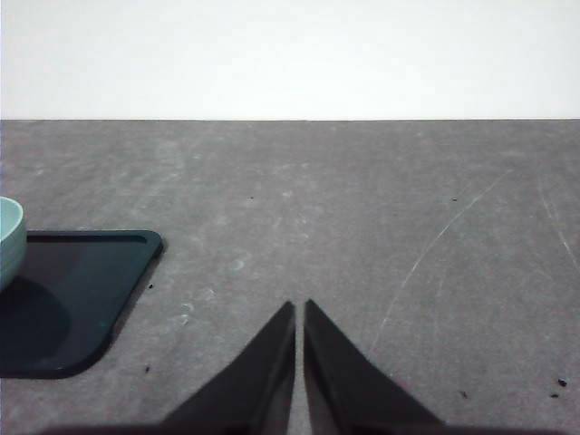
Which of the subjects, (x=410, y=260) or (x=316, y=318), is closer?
(x=316, y=318)

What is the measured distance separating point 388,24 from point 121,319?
0.558 m

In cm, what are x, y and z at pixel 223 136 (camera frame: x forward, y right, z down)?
(64.0, -11.6, -12.6)

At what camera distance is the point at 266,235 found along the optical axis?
15.61 inches

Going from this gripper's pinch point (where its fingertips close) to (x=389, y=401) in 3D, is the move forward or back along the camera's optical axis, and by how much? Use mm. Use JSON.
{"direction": "back", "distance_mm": 52}

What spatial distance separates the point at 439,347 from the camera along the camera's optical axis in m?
0.274

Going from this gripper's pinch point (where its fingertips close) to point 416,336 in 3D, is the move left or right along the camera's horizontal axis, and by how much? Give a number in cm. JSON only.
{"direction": "right", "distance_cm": 8.1}

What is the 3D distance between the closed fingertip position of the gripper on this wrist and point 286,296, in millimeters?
199

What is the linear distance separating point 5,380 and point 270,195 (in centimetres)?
29.1

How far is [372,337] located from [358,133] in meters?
0.420

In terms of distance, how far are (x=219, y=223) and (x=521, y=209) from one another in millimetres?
314

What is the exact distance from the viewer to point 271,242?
0.386 metres

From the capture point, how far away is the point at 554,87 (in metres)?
0.655

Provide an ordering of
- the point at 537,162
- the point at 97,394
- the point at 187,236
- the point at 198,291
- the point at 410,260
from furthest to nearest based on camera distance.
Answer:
the point at 537,162, the point at 187,236, the point at 410,260, the point at 198,291, the point at 97,394

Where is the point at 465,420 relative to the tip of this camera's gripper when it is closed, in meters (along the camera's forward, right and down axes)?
(0.107, 0.093, 0.084)

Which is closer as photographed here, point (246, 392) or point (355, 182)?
point (246, 392)

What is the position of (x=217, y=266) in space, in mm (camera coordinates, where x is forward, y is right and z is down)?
(355, -70, 44)

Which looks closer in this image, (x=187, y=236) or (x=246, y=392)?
(x=246, y=392)

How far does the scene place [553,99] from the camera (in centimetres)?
66.4

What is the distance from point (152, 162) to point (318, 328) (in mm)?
506

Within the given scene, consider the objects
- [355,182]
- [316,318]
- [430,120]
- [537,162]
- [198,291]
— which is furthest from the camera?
[430,120]

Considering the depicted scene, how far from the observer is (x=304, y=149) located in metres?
0.588

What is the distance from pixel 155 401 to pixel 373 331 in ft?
0.484

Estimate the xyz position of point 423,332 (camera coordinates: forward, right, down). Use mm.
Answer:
(286, 88, 81)

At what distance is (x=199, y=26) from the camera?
2.105 ft

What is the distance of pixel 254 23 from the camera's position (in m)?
0.634

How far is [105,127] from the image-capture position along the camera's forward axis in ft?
2.253
